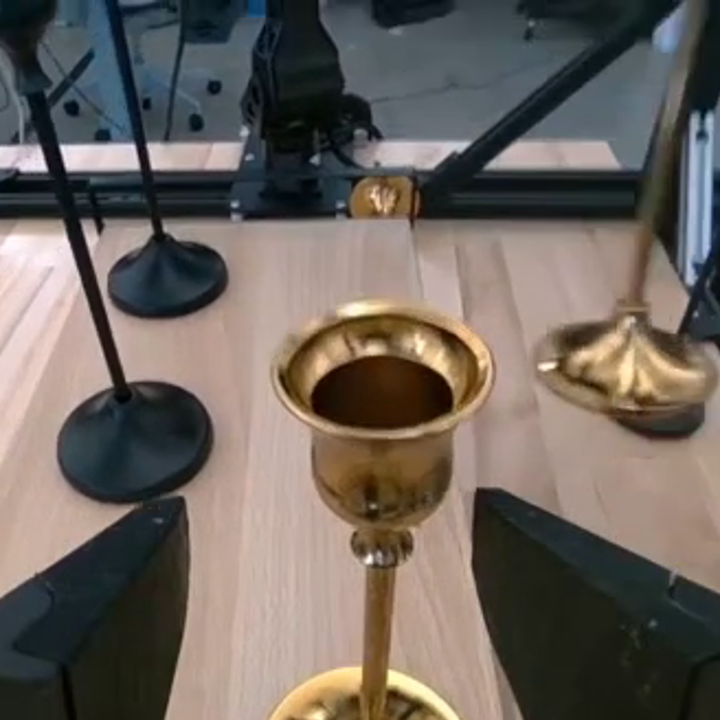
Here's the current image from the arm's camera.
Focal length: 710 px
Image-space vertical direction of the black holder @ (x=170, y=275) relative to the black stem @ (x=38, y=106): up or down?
Down
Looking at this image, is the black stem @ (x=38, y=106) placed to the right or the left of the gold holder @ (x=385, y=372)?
Left
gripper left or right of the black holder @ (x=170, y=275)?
Right
